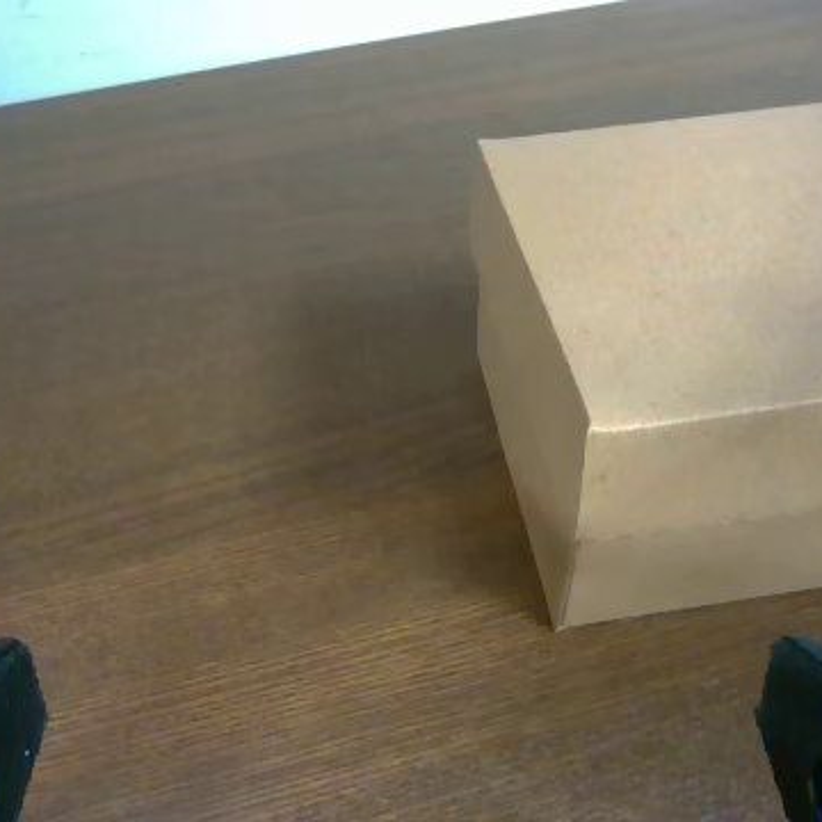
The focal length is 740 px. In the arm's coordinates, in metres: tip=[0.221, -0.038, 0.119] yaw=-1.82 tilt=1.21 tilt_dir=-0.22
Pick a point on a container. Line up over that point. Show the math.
Container: pixel (798, 345)
Going straight down, the gripper lands: below the picture
Offset right in the picture ~ 0.090 m
Offset up in the picture ~ 0.090 m
Picture right, in the arm's axes = (cos(yaw), sin(yaw)) = (cos(-1.82), sin(-1.82)) = (-0.247, -0.969)
Picture up, in the arm's axes = (-sin(yaw), cos(yaw)) = (0.969, -0.247)
Move = offset right * picture right + offset up * picture up = 0.090 * (-0.247, -0.969) + 0.090 * (0.969, -0.247) = (0.065, -0.109) m
New position = tip + move = (0.221, -0.038) + (0.065, -0.109) = (0.286, -0.147) m
Distance to move = sqrt(0.065**2 + (-0.109)**2) = 0.127 m
Lined up before moving (within 0.02 m)? 0.127 >= 0.02, so no
